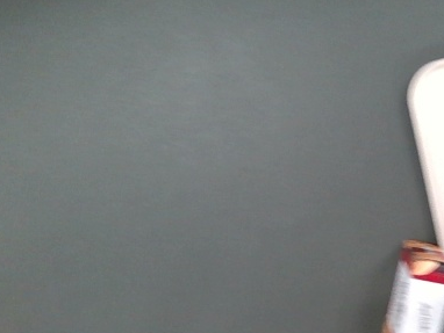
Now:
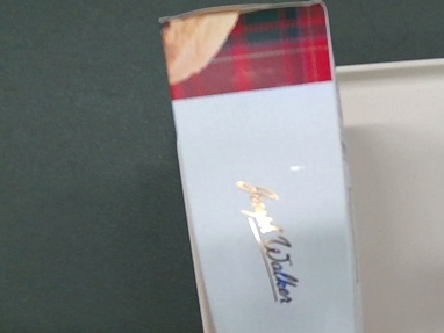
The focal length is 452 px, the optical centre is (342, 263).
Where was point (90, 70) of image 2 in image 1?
[386, 79]
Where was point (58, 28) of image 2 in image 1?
[370, 61]
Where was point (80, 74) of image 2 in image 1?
[381, 82]
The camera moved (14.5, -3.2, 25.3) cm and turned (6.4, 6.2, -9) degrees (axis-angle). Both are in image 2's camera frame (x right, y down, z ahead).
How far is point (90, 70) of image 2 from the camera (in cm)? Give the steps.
Match in image 1: (386, 79)
Lens distortion: small
Corrected for the turn = (386, 79) rotated by (-6.4, -6.2, 9) degrees = (359, 141)
Shift in x = 359 - 90 = 269 px
Pixels from centre = 359 - 342 = 17 px
Depth = (focal length * move right - pixels from centre * move ahead) / shift = (452 * 14.5 - 17 * 25.3) / 269 = (6554 - 430.1) / 269 = 6123.9 / 269 = 22.8 cm
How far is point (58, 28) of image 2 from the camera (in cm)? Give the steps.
Match in image 1: (370, 61)
Lens distortion: small
Corrected for the turn = (370, 61) rotated by (-6.4, -6.2, 9) degrees = (347, 122)
Shift in x = 347 - 58 = 289 px
Pixels from centre = 347 - 342 = 5 px
Depth = (focal length * move right - pixels from centre * move ahead) / shift = (452 * 14.5 - 5 * 25.3) / 289 = (6554 - 126.5) / 289 = 6427.5 / 289 = 22.2 cm
